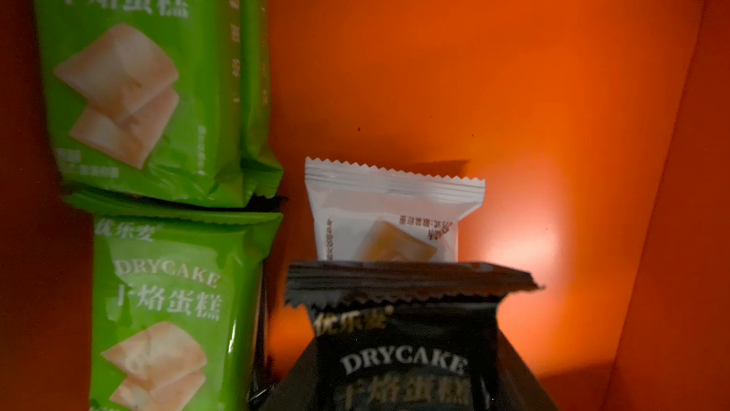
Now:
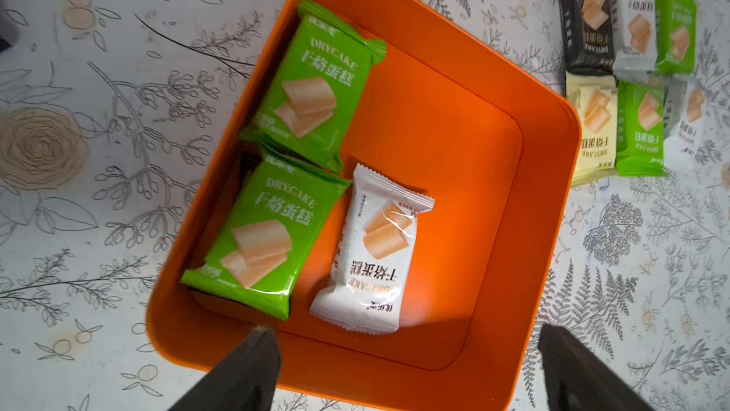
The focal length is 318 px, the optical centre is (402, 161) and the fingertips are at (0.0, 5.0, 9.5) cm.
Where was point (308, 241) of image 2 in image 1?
[228, 345]
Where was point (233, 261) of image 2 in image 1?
[130, 394]
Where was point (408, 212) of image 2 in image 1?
[423, 231]
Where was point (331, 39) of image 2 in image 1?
out of view
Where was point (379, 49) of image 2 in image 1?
out of view
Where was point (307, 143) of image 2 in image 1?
[159, 171]
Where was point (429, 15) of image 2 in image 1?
out of view
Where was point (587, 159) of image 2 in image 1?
out of view
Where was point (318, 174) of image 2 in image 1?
[203, 222]
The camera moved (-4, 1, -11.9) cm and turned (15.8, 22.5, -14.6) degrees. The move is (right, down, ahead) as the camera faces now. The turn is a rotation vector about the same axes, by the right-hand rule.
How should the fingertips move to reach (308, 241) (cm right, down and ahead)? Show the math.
Match in image 1: (228, 345)
Lens distortion: small
Without the rotation = (228, 345) rotated by (-15.8, -22.5, 14.6) degrees = (-211, 521)
Parallax in x = -211 − 308 = -519 px
Pixels from centre = -211 − 402 = -613 px
Depth = (focal length × move right − pixels from centre × move ahead) ÷ parallax = (318 × (-4) − (-613) × (-11.9)) ÷ (-519) = (-1272 − 7294.7) ÷ (-519) = -8566.7 ÷ (-519) = 16.5 cm
Right of the camera ≈ -4.9 cm
Down from the camera ≈ 3.9 cm
From the fingertips = (right, down, depth) − fingertips = (-4.9, 3.9, 16.5) − (0.0, 5.0, 9.5) = (-4.9, -1.1, 7.0) cm
Between the fingers? no
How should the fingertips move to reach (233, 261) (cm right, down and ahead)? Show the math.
Match in image 1: (130, 394)
Lens distortion: small
Without the rotation = (130, 394) rotated by (-15.8, -22.5, 14.6) degrees = (-727, 715)
Parallax in x = -727 − 233 = -960 px
Pixels from centre = -727 − 402 = -1129 px
Depth = (focal length × move right − pixels from centre × move ahead) ÷ parallax = (318 × (-4) − (-1129) × (-11.9)) ÷ (-960) = (-1272 − 13435.1) ÷ (-960) = -14707.1 ÷ (-960) = 15.3 cm
Right of the camera ≈ -8.1 cm
Down from the camera ≈ 4.5 cm
From the fingertips = (right, down, depth) − fingertips = (-8.1, 4.5, 15.3) − (0.0, 5.0, 9.5) = (-8.1, -0.5, 5.8) cm
Between the fingers? no
